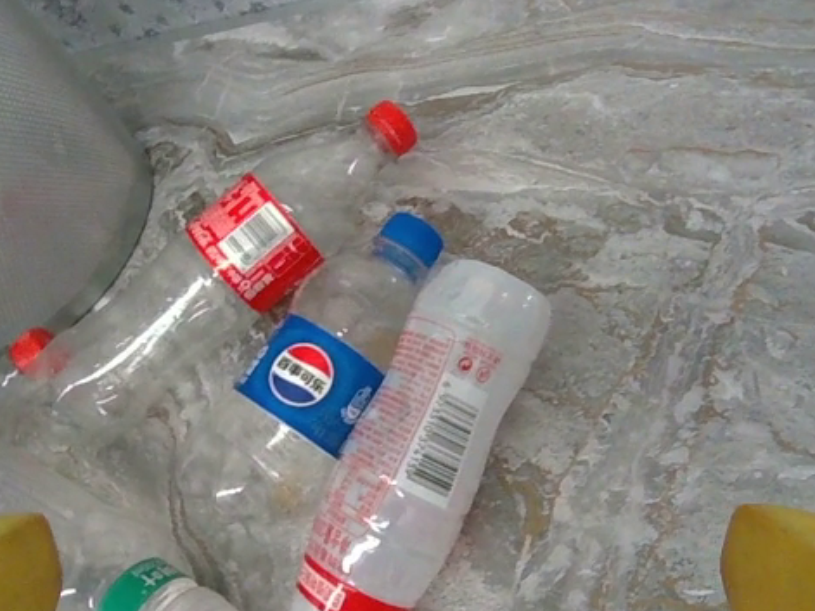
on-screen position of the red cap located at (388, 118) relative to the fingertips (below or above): above
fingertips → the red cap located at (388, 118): 29.3 cm
